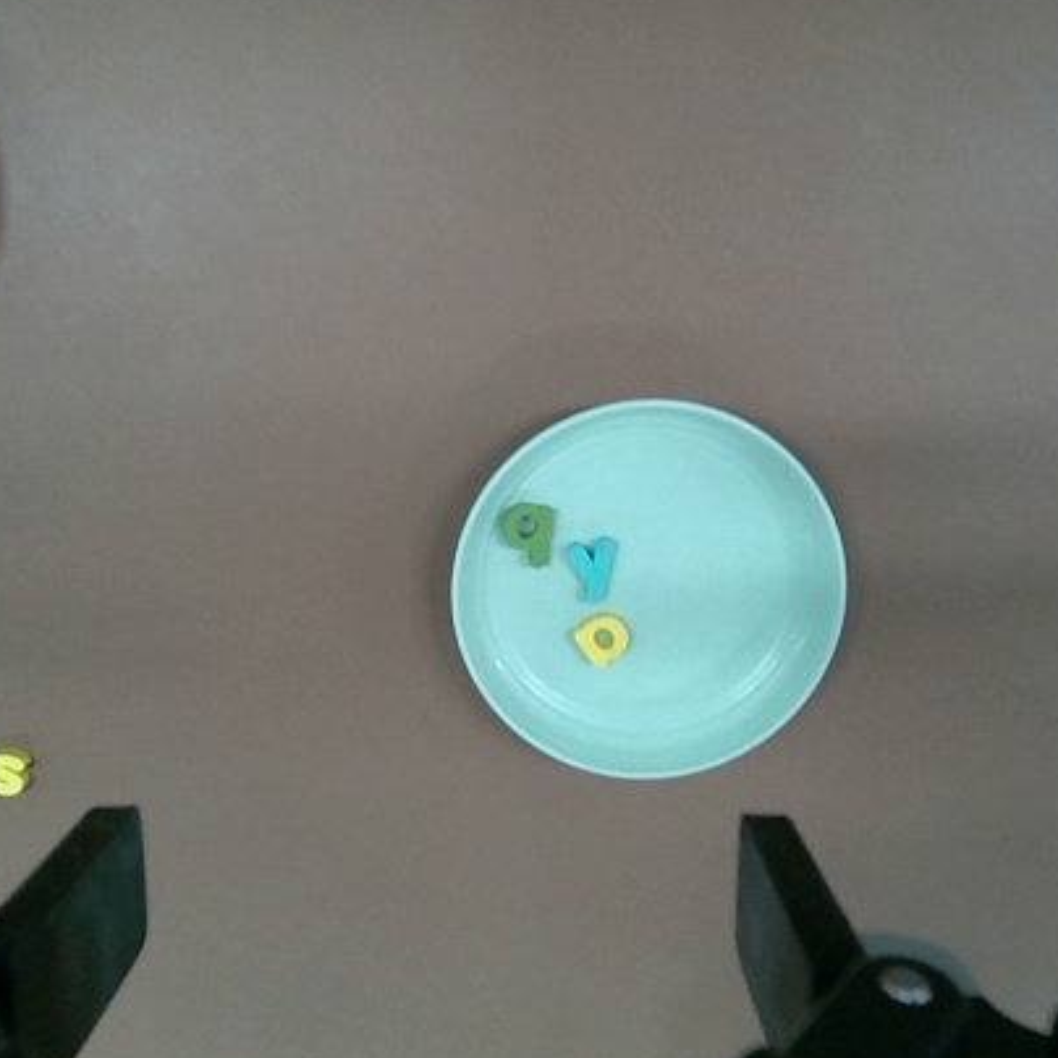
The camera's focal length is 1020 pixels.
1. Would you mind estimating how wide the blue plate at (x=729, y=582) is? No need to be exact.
8 inches
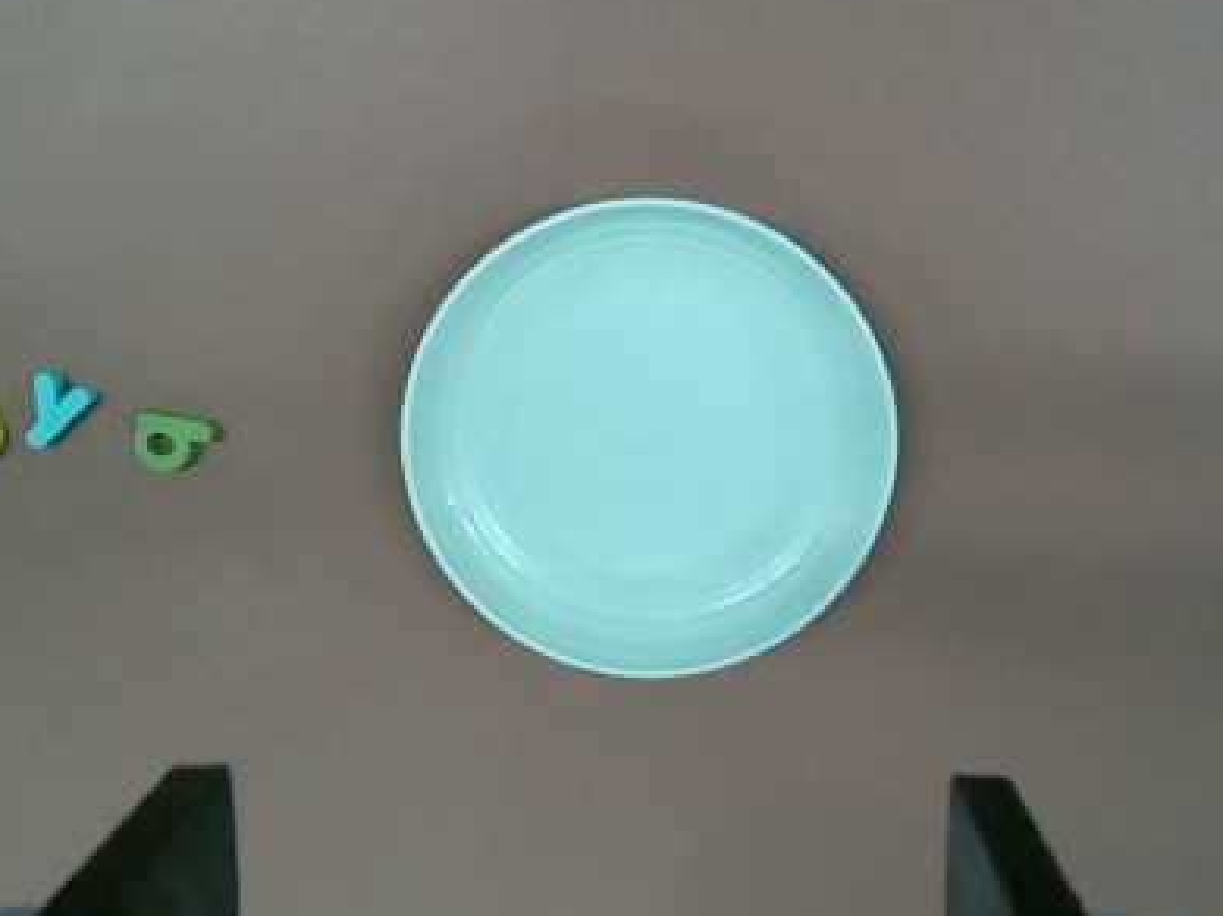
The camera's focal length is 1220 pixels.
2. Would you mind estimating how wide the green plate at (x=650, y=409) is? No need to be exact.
8 inches
